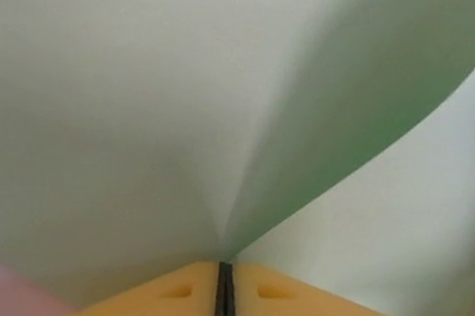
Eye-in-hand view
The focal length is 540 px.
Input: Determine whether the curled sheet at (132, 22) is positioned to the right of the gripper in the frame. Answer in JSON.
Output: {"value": false}
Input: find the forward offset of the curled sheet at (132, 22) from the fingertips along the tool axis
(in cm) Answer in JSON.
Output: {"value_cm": 1}
